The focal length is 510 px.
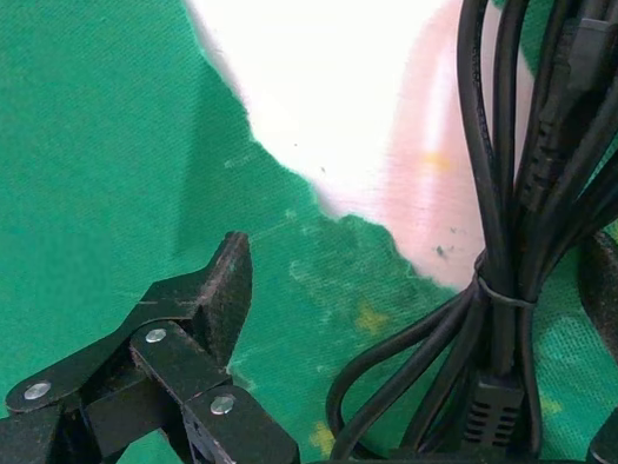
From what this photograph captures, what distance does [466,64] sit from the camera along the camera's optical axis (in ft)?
0.397

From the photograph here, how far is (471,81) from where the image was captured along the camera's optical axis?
0.121m

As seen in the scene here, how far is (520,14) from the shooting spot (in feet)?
0.375

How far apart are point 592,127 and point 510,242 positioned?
0.036m

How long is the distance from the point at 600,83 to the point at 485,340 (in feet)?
0.235

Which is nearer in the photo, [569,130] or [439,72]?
[569,130]

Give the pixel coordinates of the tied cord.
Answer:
(544, 167)

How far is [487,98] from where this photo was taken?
135 mm

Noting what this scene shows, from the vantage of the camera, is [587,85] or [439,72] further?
[439,72]

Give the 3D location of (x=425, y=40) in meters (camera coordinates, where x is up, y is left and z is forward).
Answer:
(0.056, -0.034, 0.146)

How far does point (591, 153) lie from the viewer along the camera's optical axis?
0.102 m

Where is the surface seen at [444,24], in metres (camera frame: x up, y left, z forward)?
(0.060, -0.039, 0.142)

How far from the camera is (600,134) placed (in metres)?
0.099

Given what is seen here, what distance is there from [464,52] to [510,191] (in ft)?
0.119

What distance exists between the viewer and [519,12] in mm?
114

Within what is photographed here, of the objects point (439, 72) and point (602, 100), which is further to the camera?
point (439, 72)

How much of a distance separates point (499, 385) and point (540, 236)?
0.137ft

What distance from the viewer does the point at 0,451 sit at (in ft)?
0.291
